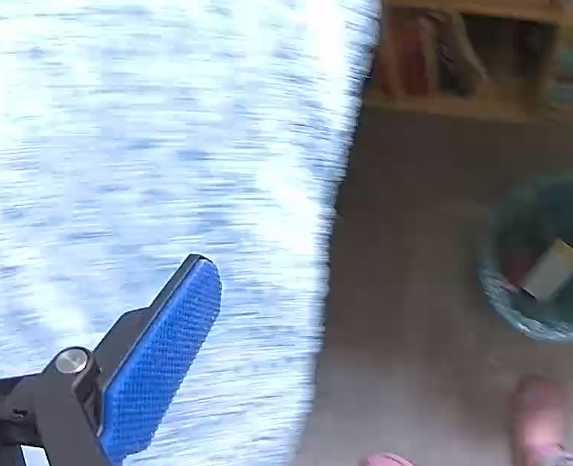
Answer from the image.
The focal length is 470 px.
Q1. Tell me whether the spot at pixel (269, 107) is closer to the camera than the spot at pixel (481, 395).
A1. Yes

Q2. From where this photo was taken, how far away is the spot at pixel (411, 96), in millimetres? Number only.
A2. 946

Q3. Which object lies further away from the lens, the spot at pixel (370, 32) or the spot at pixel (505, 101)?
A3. spot at pixel (505, 101)

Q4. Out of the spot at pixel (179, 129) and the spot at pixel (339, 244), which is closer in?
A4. spot at pixel (179, 129)

